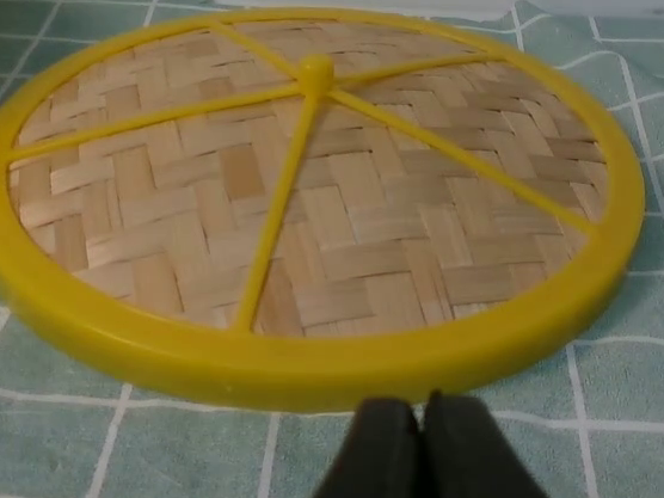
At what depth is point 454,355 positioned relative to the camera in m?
0.32

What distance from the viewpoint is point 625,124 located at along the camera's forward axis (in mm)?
466

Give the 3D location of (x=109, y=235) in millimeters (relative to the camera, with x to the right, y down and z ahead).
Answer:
(-72, -4, 352)

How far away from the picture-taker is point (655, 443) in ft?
1.03

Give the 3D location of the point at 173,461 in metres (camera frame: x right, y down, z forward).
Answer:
(-0.044, 0.059, 0.304)

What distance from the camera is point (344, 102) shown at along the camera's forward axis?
0.42 m

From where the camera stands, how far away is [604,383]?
0.33 metres

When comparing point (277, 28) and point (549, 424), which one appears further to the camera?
point (277, 28)

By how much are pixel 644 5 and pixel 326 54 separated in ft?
0.66

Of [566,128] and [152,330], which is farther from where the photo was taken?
[566,128]

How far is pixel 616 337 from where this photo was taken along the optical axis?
34.9cm

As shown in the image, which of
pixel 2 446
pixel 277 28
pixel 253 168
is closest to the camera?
pixel 2 446

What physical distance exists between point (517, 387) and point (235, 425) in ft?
0.28

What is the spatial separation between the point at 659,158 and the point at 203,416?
229 millimetres

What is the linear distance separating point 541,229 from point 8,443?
182 millimetres

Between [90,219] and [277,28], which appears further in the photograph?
[277,28]

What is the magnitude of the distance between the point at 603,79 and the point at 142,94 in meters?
0.22

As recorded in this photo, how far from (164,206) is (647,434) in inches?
6.69

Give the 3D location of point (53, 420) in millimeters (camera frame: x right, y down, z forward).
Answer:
(-80, 49, 316)

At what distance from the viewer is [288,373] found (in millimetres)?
309

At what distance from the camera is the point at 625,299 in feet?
1.20

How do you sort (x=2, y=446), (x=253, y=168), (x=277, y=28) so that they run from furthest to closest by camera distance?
(x=277, y=28) → (x=253, y=168) → (x=2, y=446)

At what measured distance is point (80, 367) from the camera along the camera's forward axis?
0.33 meters
